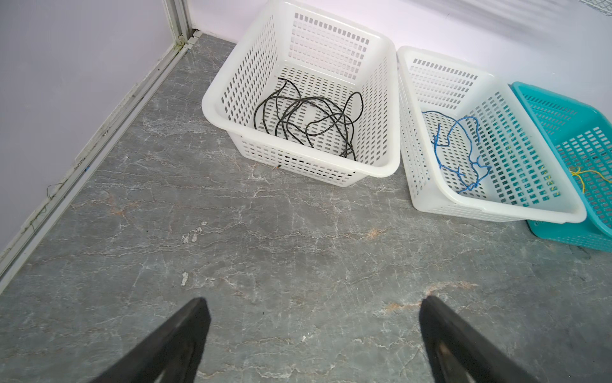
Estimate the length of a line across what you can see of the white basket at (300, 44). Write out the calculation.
Physical size: about 26.4 cm
Edge pixels: (223, 64), (398, 121)
Size in the image = sqrt((398 - 223)^2 + (121 - 64)^2) = 184 px
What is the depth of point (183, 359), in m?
0.080
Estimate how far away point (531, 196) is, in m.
0.386
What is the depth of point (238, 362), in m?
0.240
